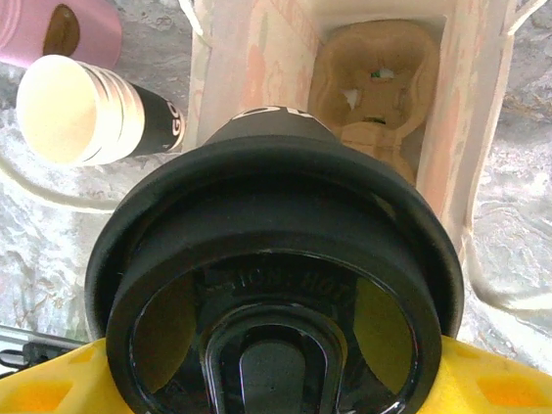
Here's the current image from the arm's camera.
Prompt: What depth does the camera see the spot at (x=192, y=383) at? (Unit: centimeters)
Response: 8.6cm

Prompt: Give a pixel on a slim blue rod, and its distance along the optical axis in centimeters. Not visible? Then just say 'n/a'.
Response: n/a

Prompt: Is there a round black plastic lid in this image? Return a boolean.
Response: true

Prompt: Based on this photo, what's the distance between the brown cardboard tray near (x=374, y=79) and the spot at (x=219, y=177)? (Unit: centimeters)
Not visible? Then just say 'n/a'.
Response: 33.4cm

